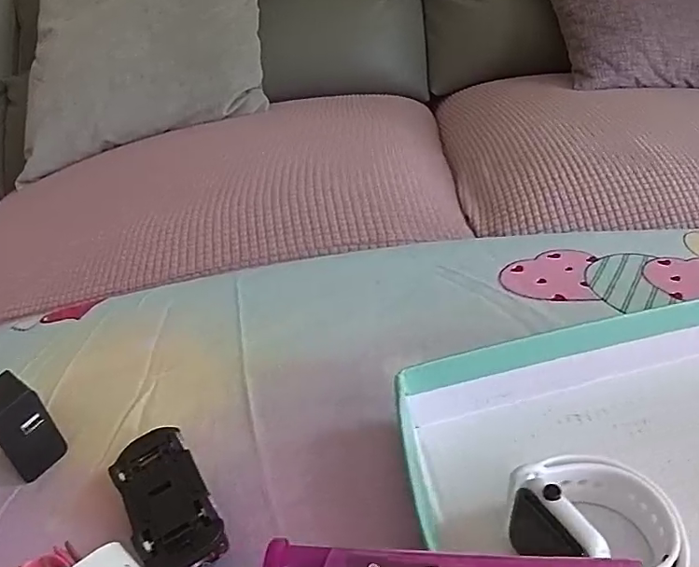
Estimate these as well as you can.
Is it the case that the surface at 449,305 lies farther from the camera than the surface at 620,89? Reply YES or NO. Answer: NO
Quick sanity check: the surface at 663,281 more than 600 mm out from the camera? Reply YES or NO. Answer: NO
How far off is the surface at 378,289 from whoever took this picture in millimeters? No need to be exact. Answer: 329 mm
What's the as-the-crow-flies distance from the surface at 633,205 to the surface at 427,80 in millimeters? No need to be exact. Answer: 569 mm
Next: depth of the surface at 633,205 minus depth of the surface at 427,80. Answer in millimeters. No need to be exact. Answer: -489 mm
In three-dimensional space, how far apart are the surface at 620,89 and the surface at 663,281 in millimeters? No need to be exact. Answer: 494 mm
